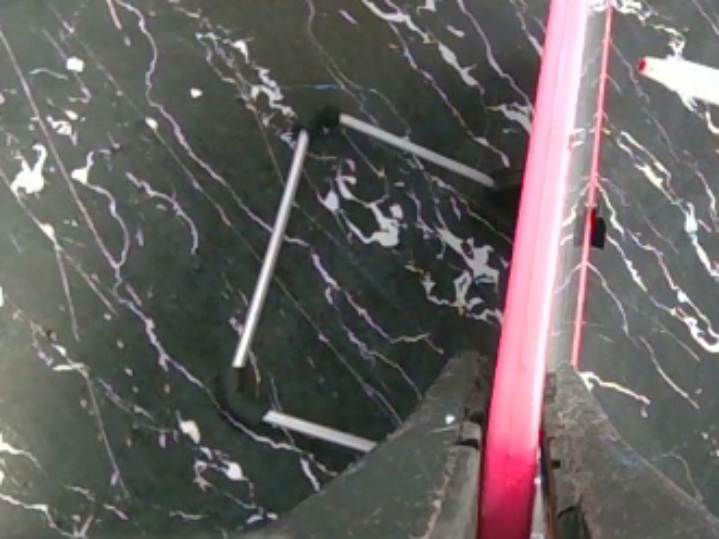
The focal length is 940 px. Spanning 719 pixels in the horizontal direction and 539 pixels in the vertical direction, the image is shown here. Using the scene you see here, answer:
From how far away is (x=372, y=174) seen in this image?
17.61 inches

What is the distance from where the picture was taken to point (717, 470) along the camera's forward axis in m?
0.490

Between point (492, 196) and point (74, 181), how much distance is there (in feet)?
0.669

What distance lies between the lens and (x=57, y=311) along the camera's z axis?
355 millimetres

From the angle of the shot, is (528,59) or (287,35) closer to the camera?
(287,35)

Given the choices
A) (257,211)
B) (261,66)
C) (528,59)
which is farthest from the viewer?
(528,59)

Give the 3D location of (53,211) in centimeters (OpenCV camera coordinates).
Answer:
(-10.9, -2.1, 36.7)

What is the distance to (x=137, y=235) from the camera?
0.380 meters

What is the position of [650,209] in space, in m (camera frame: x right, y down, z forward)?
(0.175, -0.036, 0.544)

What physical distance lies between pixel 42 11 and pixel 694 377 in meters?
0.369

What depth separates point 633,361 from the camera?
0.488m

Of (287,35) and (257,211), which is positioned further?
(287,35)

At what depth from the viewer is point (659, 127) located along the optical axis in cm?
58.0

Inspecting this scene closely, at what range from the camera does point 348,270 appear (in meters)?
0.421

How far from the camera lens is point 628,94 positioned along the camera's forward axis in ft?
1.890

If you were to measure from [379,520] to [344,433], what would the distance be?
1.014 feet

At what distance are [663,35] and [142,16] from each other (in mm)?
365

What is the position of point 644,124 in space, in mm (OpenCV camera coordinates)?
(180, -91, 571)

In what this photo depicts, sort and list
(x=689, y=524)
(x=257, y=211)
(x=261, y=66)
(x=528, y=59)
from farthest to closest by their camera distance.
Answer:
1. (x=528, y=59)
2. (x=261, y=66)
3. (x=257, y=211)
4. (x=689, y=524)

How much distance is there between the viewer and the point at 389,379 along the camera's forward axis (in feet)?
1.344

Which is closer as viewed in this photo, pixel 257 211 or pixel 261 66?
pixel 257 211

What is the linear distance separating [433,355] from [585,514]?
0.346 meters

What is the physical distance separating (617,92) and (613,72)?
13mm
